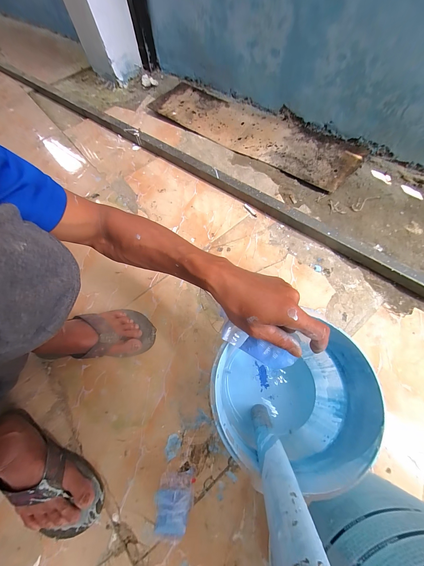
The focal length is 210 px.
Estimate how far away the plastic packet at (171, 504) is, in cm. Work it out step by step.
Edges: (175, 472), (173, 540)
True size ≈ 12.1 cm
Size in pixels = √((175 - 173)² + (540 - 472)²) = 68 px
Depth = focal length · true size / size in pixels = 210 · 12.1 / 68 = 37.4 cm
